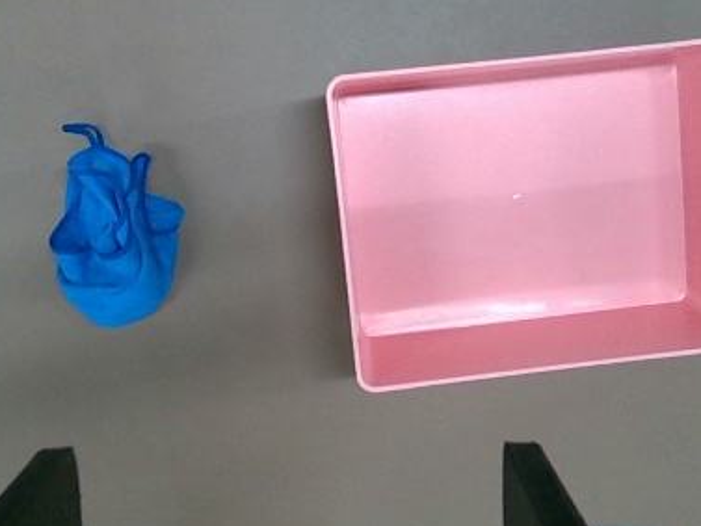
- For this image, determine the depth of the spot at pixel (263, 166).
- 61.9 centimetres
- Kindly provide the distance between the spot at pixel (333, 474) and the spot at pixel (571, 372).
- 23.8 centimetres
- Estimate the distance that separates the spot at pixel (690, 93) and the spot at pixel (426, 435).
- 38.1 centimetres
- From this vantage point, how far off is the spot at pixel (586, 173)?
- 63.0 centimetres
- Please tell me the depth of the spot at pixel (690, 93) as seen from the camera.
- 60.2 centimetres
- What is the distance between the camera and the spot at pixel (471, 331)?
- 64.7 centimetres
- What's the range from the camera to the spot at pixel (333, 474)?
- 68.5 centimetres
